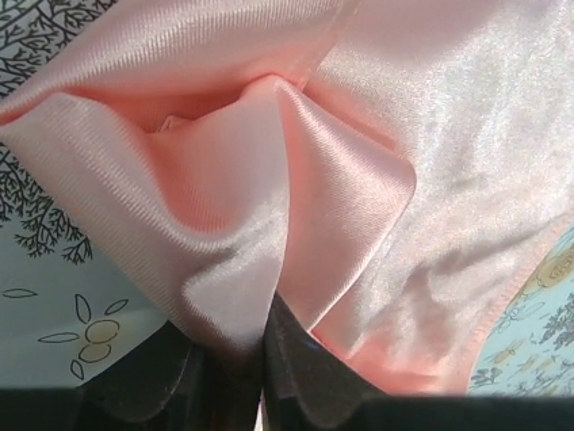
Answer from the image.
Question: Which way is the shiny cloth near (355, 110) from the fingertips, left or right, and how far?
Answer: Right: 32 millimetres

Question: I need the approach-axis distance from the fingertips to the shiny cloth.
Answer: 36 millimetres

